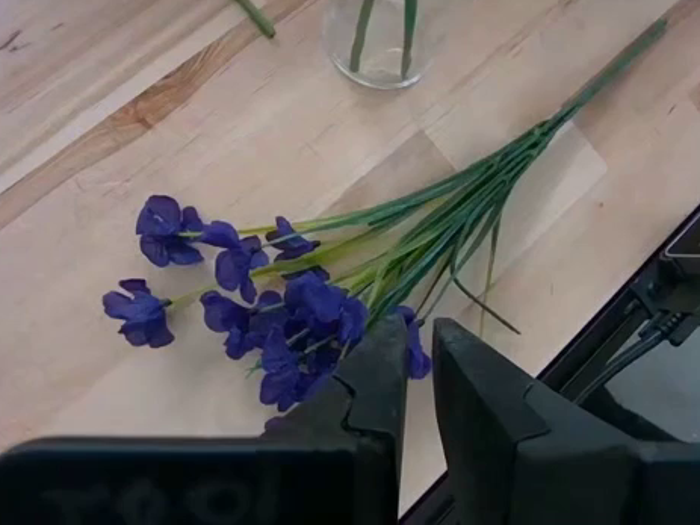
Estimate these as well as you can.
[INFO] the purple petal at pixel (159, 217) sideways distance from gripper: 0.105 m left
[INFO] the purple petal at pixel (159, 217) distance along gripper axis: 0.105 m
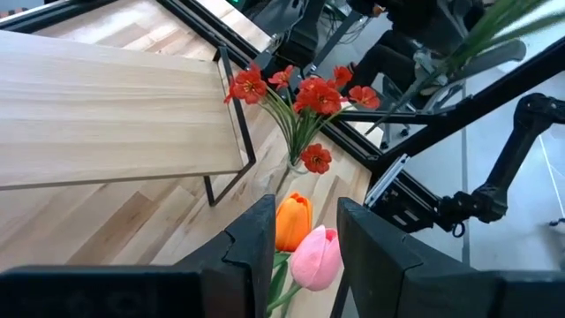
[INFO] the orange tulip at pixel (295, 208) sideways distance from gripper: 0.002 m left
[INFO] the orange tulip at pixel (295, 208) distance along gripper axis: 0.095 m
